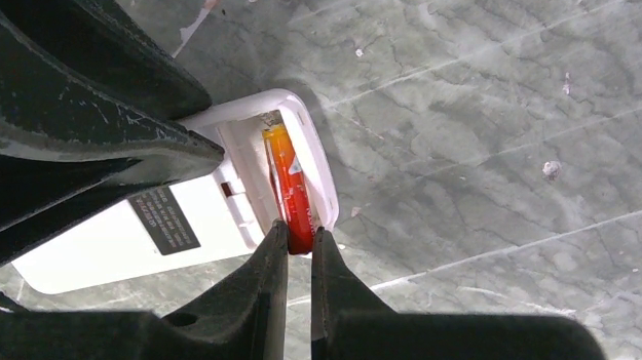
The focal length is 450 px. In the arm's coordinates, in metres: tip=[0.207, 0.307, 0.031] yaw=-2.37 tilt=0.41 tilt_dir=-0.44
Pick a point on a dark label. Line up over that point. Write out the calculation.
Dark label: at (158, 211)
Where the gripper would land: (313, 204)
Gap right in the image: about -0.051 m
Gap up in the image: about 0.004 m
Image right, in the arm's axes = (cos(yaw), sin(yaw)) = (cos(-2.37), sin(-2.37)) = (-0.717, -0.697)
Image up, in the arm's axes = (-sin(yaw), cos(yaw)) = (0.697, -0.717)
Move = gap right * image right + gap up * image up = -0.051 * (-0.717, -0.697) + 0.004 * (0.697, -0.717) = (0.039, 0.033) m
New position = tip + move = (0.207, 0.307) + (0.039, 0.033) = (0.246, 0.340) m
Length of the move = sqrt(0.039^2 + 0.033^2) = 0.051 m
Already lined up (within 0.02 m)? 0.051 >= 0.02, so no
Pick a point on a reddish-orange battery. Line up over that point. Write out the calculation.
Reddish-orange battery: at (285, 170)
Where the gripper would land: (313, 204)
Gap right in the image: about -0.005 m
Gap up in the image: about 0.023 m
Image right, in the arm's axes = (cos(yaw), sin(yaw)) = (cos(-2.37), sin(-2.37)) = (-0.717, -0.697)
Image up, in the arm's axes = (-sin(yaw), cos(yaw)) = (0.697, -0.717)
Move = gap right * image right + gap up * image up = -0.005 * (-0.717, -0.697) + 0.023 * (0.697, -0.717) = (0.020, -0.013) m
New position = tip + move = (0.207, 0.307) + (0.020, -0.013) = (0.227, 0.294) m
Length of the move = sqrt(0.020^2 + (-0.013)^2) = 0.024 m
Already lined up (within 0.02 m)? 0.024 >= 0.02, so no
